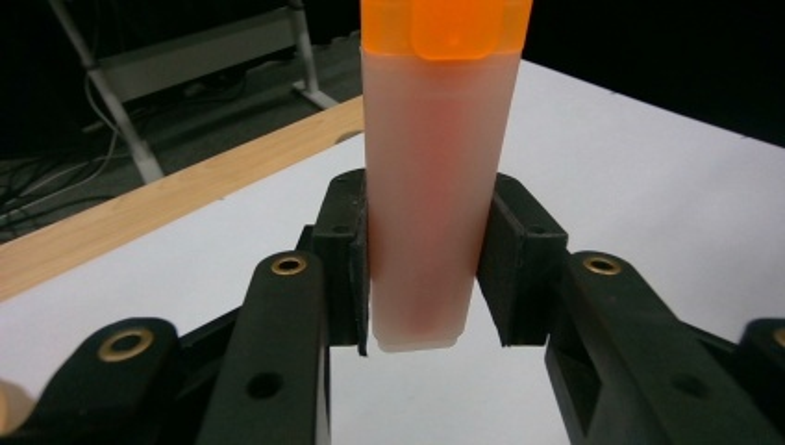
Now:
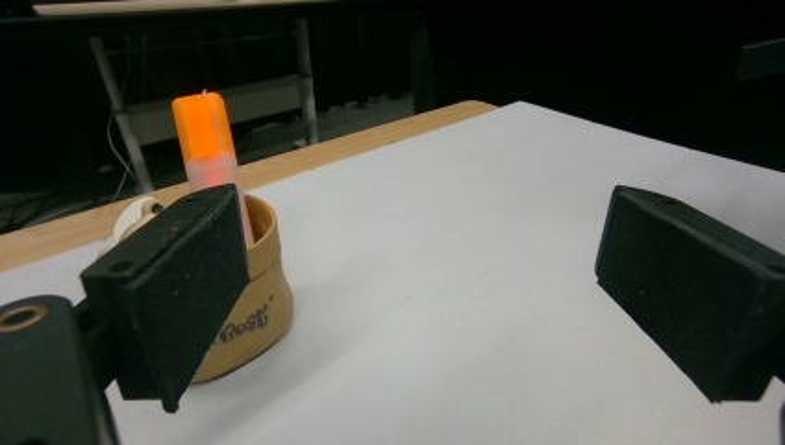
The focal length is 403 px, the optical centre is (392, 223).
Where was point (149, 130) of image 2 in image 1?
[129, 84]
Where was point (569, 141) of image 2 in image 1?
[571, 130]
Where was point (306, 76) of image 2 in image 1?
[297, 9]
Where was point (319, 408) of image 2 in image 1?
out of view
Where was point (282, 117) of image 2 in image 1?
[277, 56]
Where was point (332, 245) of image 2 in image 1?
hidden
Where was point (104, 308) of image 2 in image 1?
on the gripper
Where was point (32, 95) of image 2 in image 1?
out of view
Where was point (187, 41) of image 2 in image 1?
out of view
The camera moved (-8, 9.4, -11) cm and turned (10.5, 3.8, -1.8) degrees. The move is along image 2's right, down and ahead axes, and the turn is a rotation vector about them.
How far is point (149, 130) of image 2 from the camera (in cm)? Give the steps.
In image 1: (129, 84)
Lens distortion: small
Without the rotation = (129, 84) rotated by (-10.5, -3.8, 1.8) degrees = (106, 150)
Parallax in x = 106 - 149 = -43 px
Pixels from centre = 106 - 392 = -286 px
Depth = (focal length · move right - pixels from centre · move ahead) / parallax = (403 · (-8) - (-286) · (-11)) / (-43) = (-3224 - 3146) / (-43) = -6370 / (-43) = 148.1 cm
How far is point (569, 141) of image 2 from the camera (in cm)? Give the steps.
In image 1: (571, 130)
Lens distortion: small
Without the rotation = (571, 130) rotated by (-10.5, -3.8, 1.8) degrees = (538, 212)
Parallax in y = 212 - 141 = 71 px
Pixels from centre = 212 - 223 = -11 px
Depth = (focal length · move down - pixels from centre · move ahead) / parallax = (403 · 9.4 - (-11) · (-11)) / 71 = (3788.2 - 121) / 71 = 3667.2 / 71 = 51.7 cm
